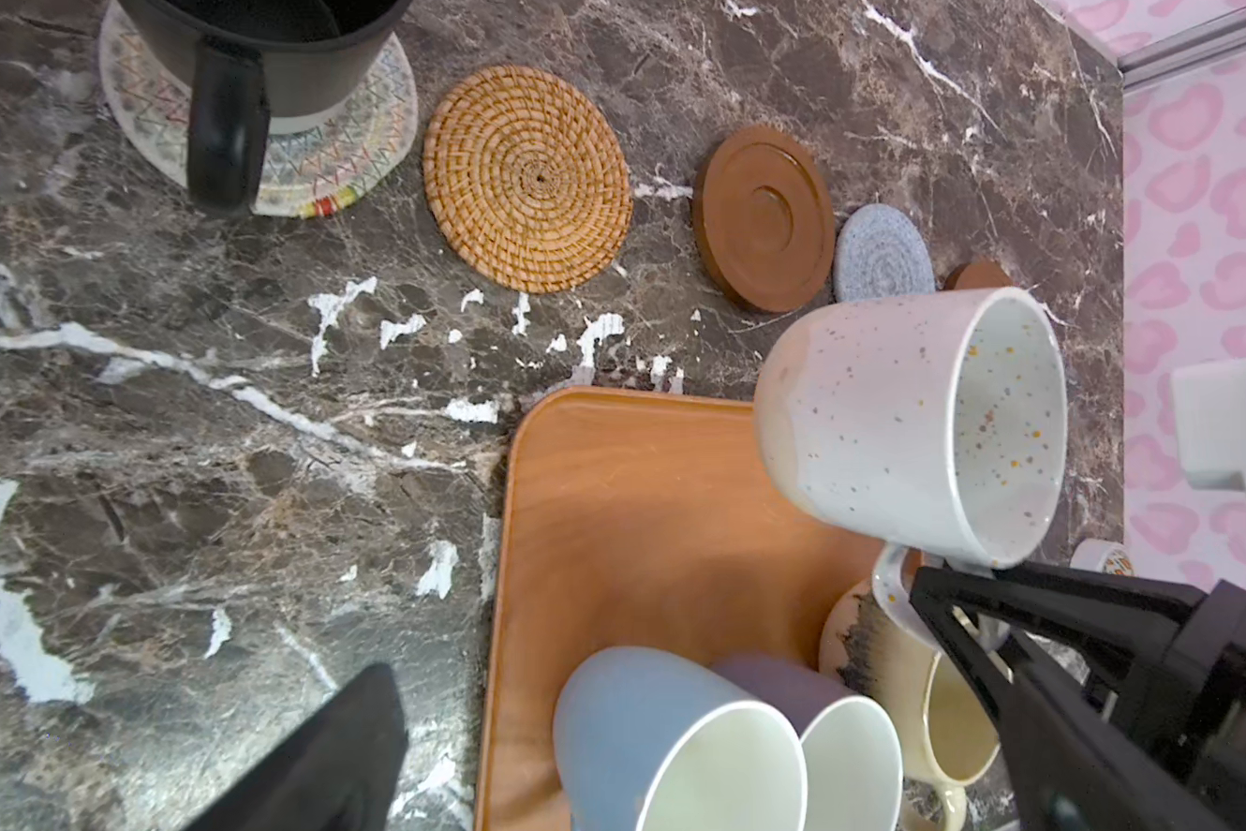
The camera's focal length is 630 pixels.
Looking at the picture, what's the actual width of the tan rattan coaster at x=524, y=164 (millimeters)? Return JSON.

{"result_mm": 103}

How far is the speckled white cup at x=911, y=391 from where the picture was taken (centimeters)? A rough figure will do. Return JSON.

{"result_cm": 20}

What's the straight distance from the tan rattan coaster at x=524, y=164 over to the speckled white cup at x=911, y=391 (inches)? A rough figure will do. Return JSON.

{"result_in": 8}

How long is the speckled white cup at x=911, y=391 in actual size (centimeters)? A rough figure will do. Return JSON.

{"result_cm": 12}

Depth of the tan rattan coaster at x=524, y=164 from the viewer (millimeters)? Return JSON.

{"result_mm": 311}

